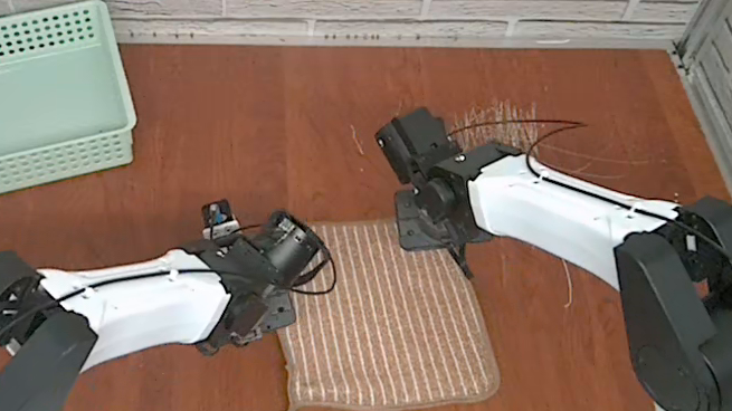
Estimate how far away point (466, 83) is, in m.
1.191
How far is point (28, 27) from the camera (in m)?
1.163
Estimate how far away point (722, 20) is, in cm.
119.6
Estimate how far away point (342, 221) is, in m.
1.037
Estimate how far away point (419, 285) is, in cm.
97.3
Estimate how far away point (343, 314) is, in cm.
94.8
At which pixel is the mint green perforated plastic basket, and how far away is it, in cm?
(27, 99), 117.9 cm
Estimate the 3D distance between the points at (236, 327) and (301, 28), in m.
0.657
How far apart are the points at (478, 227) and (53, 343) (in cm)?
39.8
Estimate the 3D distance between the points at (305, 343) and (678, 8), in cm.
77.6
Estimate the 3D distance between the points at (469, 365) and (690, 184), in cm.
41.9
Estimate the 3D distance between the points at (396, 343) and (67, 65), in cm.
62.0
